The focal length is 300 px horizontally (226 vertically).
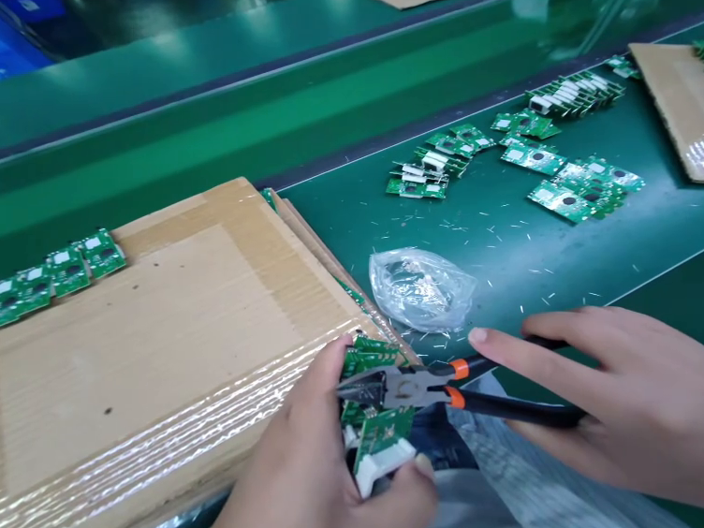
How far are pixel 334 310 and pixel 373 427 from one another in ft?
0.442

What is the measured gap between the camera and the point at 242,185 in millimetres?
338

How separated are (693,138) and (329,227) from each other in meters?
0.482

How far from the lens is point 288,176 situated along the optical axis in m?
0.400

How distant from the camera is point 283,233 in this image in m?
0.301

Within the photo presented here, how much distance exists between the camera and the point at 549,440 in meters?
0.147

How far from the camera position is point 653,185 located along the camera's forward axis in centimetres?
33.1

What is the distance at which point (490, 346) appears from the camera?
5.54 inches

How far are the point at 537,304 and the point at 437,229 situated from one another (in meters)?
0.143

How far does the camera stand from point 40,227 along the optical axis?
1.555 feet

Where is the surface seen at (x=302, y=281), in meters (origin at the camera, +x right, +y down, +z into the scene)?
(-0.045, 0.020, 0.275)

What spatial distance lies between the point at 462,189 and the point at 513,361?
0.959 ft

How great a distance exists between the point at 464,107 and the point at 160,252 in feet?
1.579

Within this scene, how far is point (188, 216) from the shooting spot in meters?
0.330

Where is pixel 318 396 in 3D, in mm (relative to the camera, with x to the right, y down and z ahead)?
(-15, 79, 144)

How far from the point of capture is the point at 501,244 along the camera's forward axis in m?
0.319

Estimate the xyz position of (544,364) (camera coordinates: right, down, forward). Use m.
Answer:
(0.082, 0.056, 0.127)

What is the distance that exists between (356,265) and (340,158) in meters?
0.213
